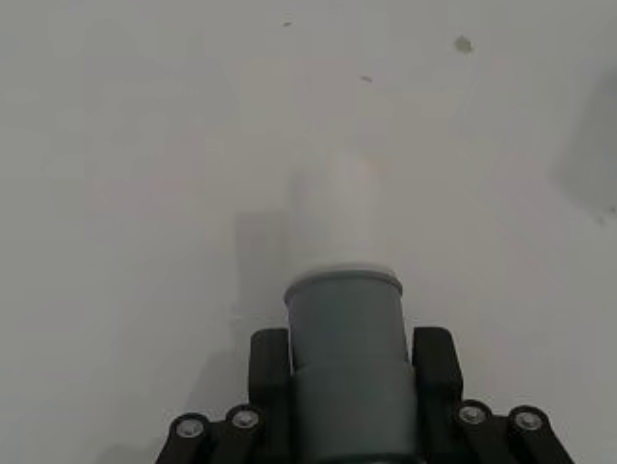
Prompt: How far into the scene is point (534, 200), counting from the camera?
Response: 0.168 meters

Prompt: What's nearer the camera in this picture, point (559, 143) or point (416, 343)?
Response: point (416, 343)

Prompt: Let me know the depth of the white spigot seen at (338, 210).
Response: 0.154 meters

